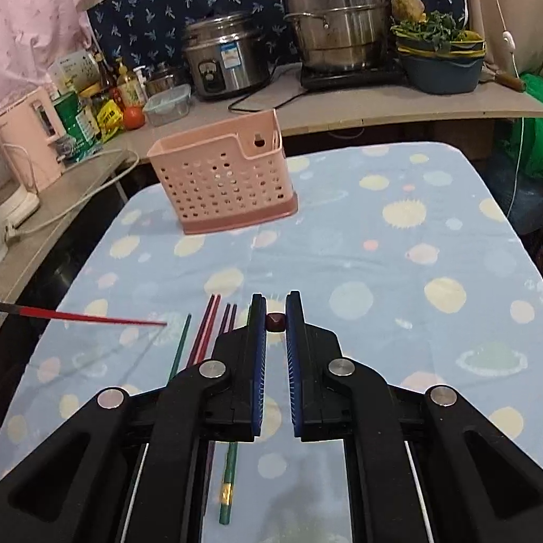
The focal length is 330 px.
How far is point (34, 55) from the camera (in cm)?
82.0
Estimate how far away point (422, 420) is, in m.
0.06
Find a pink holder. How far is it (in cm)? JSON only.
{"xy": [222, 174], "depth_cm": 44.6}
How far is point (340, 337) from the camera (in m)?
0.31
